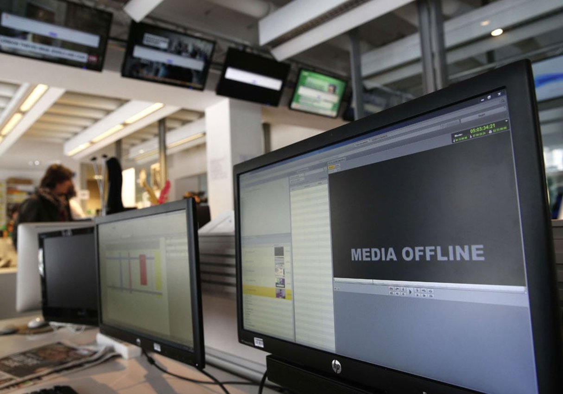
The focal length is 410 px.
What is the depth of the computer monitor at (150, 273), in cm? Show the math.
Edges: (189, 198), (197, 369)
Actual size: about 38.4 cm
Apparent size = sqrt((197 - 189)^2 + (369 - 198)^2) = 171 px
Distance = focal length * actual size / apparent size = 410 * 38.4 / 171 = 92.1 cm
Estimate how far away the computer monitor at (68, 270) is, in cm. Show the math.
Edges: (65, 229), (70, 324)
Actual size: about 32.3 cm
Apparent size = sqrt((70 - 65)^2 + (324 - 229)^2) = 95 px
Distance = focal length * actual size / apparent size = 410 * 32.3 / 95 = 139.4 cm
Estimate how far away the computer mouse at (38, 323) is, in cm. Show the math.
Edges: (27, 326), (45, 320)
Actual size: about 7.7 cm
Apparent size = sqrt((45 - 27)^2 + (326 - 320)^2) = 19 px
Distance = focal length * actual size / apparent size = 410 * 7.7 / 19 = 166.2 cm
